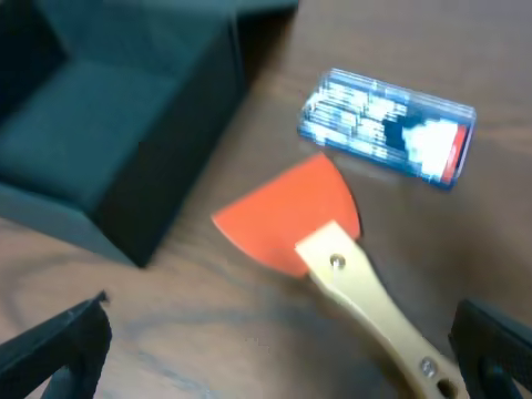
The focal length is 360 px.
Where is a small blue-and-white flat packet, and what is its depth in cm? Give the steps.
Position in the image: (386, 125)
Edge pixels: (306, 101), (467, 151)
Apparent span = √((467 - 306)² + (151 - 101)²) = 169 px
Real span ≈ 13.6 cm
Distance from the camera = focal length · real span / apparent span = 360 · 13.6 / 169 = 29.0 cm
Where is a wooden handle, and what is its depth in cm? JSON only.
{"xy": [365, 297], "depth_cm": 21.4}
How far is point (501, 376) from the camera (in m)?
0.079
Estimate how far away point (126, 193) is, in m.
0.195
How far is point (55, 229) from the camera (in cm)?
22.7
